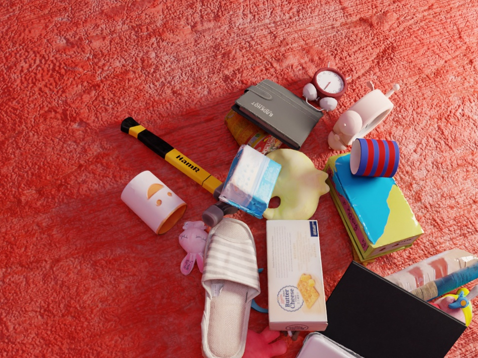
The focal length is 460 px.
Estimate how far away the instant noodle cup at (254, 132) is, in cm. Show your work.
Opposite edges: (225, 115), (276, 149)
Real size: about 13.1 cm
Apparent size = sqrt((276 - 225)^2 + (149 - 115)^2) = 61 px
Distance = focal length * real size / apparent size = 460 * 13.1 / 61 = 98.8 cm
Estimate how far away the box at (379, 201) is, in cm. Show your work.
Opposite edges: (346, 153), (391, 253)
Real size: about 22.8 cm
Apparent size = sqrt((391 - 346)^2 + (253 - 153)^2) = 110 px
Distance = focal length * real size / apparent size = 460 * 22.8 / 110 = 95.3 cm
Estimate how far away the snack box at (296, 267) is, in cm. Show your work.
Opposite edges: (295, 220), (298, 331)
Real size: about 21.2 cm
Apparent size = sqrt((298 - 295)^2 + (331 - 220)^2) = 111 px
Distance = focal length * real size / apparent size = 460 * 21.2 / 111 = 87.9 cm
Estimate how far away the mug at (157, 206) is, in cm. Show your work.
Opposite edges: (131, 180), (175, 223)
Real size: about 12.3 cm
Apparent size = sqrt((175 - 131)^2 + (223 - 180)^2) = 62 px
Distance = focal length * real size / apparent size = 460 * 12.3 / 62 = 91.3 cm
